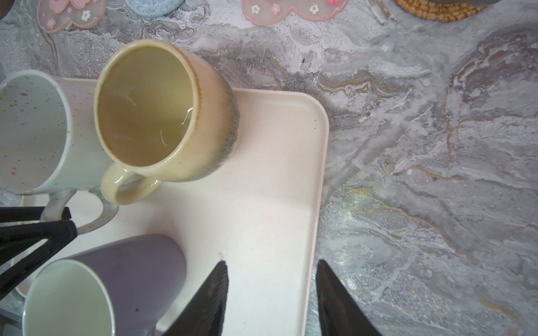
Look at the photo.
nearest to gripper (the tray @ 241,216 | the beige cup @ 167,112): the tray
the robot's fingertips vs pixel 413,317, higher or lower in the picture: higher
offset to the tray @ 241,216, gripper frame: left 1.1 in / down 2.0 in / forward 3.8 in
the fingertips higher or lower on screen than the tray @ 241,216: lower
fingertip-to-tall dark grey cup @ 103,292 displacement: left 4.5 in / down 1.8 in / forward 0.7 in
